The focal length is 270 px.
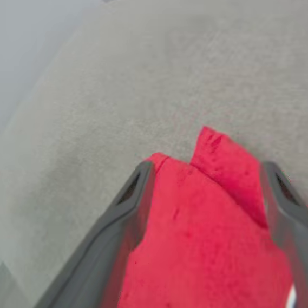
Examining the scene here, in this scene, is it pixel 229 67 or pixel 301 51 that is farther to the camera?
pixel 229 67

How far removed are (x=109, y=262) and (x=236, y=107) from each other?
0.637ft

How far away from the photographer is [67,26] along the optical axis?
81.3 cm

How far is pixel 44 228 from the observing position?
33.4 cm

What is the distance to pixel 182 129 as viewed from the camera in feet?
0.84

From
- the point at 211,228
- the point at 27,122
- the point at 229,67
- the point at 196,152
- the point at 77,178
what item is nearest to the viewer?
the point at 211,228

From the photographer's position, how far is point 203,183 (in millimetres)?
179

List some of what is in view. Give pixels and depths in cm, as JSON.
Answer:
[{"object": "garment", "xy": [204, 253], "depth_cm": 16.2}]

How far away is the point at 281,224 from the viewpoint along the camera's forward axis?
0.08 m

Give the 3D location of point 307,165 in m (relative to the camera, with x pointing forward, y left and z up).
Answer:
(0.169, -0.106, -0.008)

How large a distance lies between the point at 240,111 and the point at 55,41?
72.8 cm

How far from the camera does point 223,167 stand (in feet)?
0.60

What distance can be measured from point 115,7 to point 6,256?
48.3 cm

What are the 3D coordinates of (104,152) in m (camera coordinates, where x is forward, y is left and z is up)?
(0.317, 0.055, 0.002)

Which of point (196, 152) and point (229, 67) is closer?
point (196, 152)

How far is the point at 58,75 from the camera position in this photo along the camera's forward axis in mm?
517

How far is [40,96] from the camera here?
1.700 feet

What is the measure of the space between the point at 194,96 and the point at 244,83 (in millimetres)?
53
